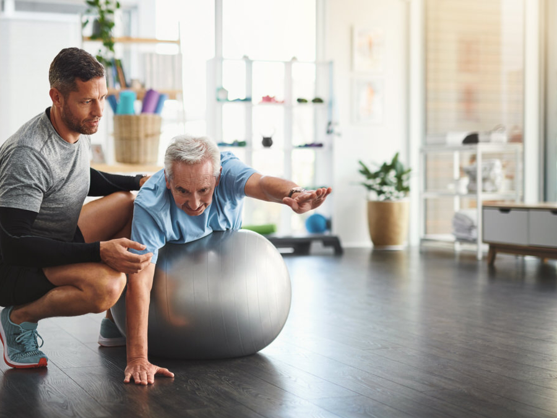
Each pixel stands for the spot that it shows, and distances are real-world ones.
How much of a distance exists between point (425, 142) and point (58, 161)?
5.24 meters

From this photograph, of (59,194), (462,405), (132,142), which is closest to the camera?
(462,405)

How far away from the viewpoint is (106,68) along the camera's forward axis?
207 inches

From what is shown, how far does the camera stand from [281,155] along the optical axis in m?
6.80

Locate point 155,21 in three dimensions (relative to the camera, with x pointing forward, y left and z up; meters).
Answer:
(6.64, 1.12, 1.70)

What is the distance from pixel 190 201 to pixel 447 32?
535cm

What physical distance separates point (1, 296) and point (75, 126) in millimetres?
592

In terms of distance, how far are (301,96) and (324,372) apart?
4.79 metres

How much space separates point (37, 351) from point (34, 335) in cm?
5

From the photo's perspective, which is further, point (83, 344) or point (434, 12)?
point (434, 12)

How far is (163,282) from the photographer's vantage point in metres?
2.35

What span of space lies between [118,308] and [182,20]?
472 centimetres

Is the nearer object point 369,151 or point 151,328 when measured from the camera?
point 151,328

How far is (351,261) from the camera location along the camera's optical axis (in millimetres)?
5678

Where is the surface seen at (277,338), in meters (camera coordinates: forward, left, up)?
(2.87, 0.00, -0.51)

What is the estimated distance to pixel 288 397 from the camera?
2.05 m

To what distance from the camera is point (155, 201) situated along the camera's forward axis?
7.61ft

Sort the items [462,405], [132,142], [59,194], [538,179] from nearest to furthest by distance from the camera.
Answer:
[462,405] → [59,194] → [132,142] → [538,179]

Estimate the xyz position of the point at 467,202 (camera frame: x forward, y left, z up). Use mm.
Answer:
(7189, -1900, 62)

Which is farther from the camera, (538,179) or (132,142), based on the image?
(538,179)

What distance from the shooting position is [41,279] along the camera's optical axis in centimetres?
228

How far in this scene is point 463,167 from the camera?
6.32 m

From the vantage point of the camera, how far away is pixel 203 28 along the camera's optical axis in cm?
675
